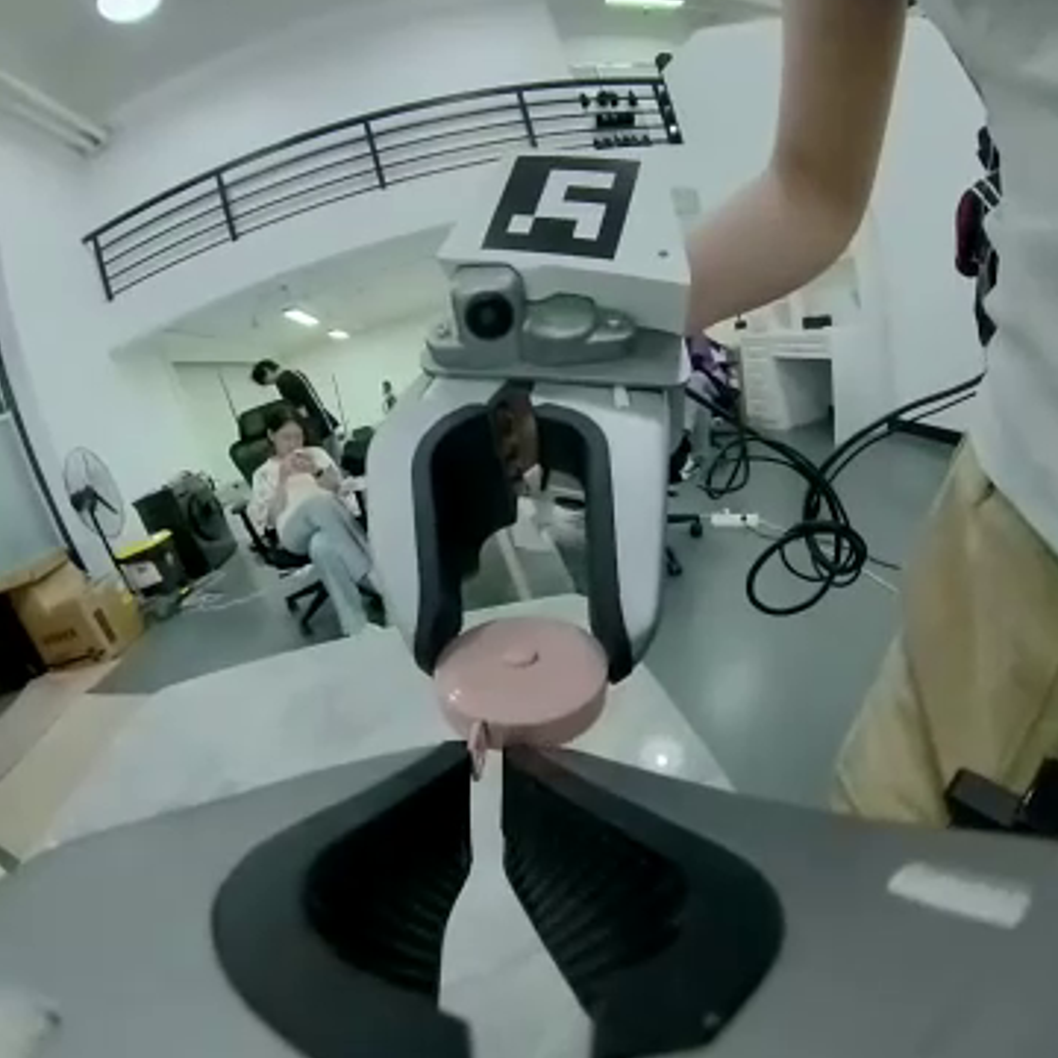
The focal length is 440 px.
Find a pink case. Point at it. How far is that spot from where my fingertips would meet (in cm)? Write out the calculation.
Where the fingertips would meet: at (515, 737), depth ≈ 11.0 cm
Pink case: at (518, 674), depth ≈ 11.8 cm
Ahead = object depth − fingertip depth = 11.8 − 11.0 = 0.8 cm
Right of the fingertips ≈ 0.1 cm
Down from the fingertips ≈ -1.5 cm
Straight-line distance = √(ahead² + right² + down²) = √(0.8² + 0.1² + (-1.5)²) = 1.7 cm
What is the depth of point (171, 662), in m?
2.20
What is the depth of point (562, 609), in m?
0.49
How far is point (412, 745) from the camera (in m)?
0.36
